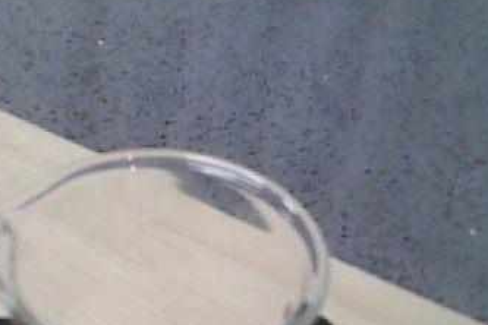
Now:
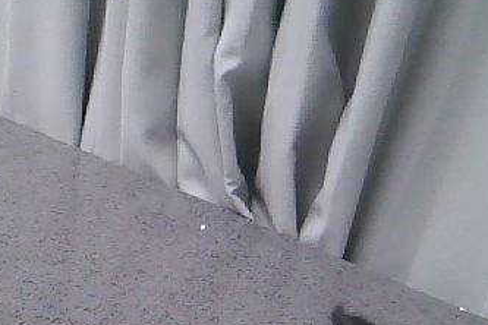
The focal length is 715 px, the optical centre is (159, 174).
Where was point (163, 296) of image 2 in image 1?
[202, 8]
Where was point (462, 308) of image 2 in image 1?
out of view
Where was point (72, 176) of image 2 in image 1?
out of view
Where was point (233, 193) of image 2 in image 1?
out of view
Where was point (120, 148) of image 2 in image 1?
out of view
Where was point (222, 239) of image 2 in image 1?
out of view
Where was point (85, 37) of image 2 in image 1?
out of view
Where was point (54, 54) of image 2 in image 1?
out of view
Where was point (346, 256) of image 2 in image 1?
out of view
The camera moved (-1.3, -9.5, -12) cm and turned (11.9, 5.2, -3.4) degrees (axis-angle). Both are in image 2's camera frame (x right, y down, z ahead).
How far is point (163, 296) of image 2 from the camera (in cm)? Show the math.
In image 1: (202, 8)
Lens distortion: small
With the camera's turn undone = (202, 8) rotated by (-11.9, -5.2, 3.4) degrees = (142, 160)
Shift in y = 160 - 296 = -136 px
Pixels from centre = 160 - 174 = -14 px
Depth = (focal length * move down - pixels from centre * move ahead) / shift = (715 * (-9.5) - (-14) * (-12)) / (-136) = (-6792.5 - 168) / (-136) = -6960.5 / (-136) = 51.2 cm
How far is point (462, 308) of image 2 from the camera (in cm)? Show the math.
In image 1: out of view, so can't triangulate
Estimated depth ~ 57.5 cm
